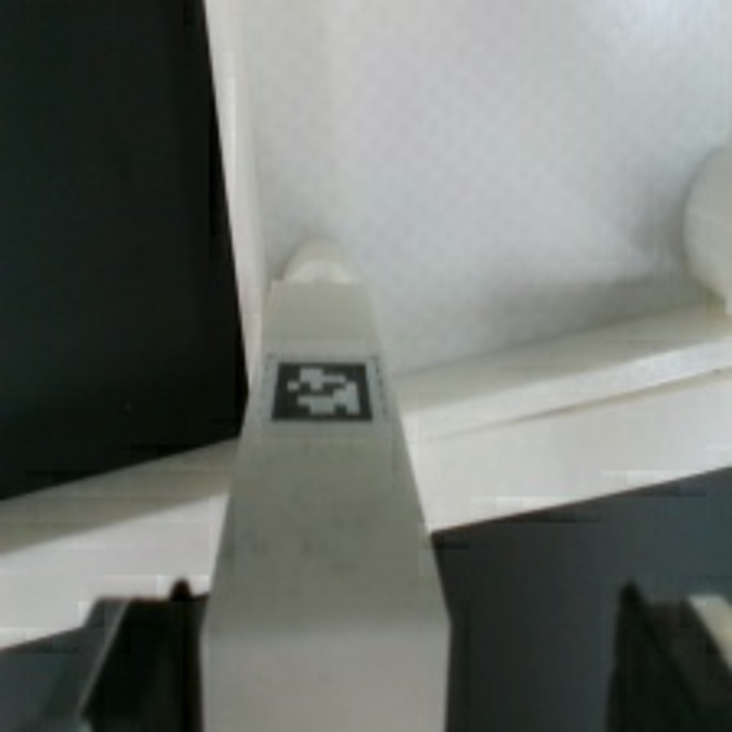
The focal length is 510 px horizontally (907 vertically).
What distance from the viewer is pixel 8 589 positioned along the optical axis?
180 millimetres

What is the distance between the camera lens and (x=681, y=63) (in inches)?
7.81

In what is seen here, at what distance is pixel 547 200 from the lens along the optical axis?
0.669 ft

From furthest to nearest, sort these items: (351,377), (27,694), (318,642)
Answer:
(27,694), (351,377), (318,642)

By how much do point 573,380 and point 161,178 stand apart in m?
0.16

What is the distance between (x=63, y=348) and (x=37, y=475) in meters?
0.03

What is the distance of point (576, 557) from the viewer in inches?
9.21

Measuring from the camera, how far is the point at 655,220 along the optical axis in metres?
0.21

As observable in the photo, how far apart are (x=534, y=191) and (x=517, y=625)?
112 millimetres

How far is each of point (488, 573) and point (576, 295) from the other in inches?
3.07

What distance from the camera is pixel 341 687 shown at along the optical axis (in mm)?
64

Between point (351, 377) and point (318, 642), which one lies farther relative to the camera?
point (351, 377)

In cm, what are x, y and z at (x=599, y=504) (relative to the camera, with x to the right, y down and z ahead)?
(10.2, 3.6, 23.0)

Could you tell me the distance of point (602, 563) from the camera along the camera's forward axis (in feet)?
0.77

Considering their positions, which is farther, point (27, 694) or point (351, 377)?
point (27, 694)

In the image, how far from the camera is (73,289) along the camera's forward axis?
195 mm

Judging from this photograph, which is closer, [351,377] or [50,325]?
[351,377]

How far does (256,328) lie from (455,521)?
8.4 cm

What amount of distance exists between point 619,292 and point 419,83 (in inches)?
3.77

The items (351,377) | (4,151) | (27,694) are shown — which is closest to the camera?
(351,377)

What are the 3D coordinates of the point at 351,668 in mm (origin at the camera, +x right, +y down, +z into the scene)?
(-2, 21, 64)

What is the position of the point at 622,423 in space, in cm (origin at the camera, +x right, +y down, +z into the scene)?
(9.4, 1.3, 19.4)

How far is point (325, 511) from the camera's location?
79 millimetres
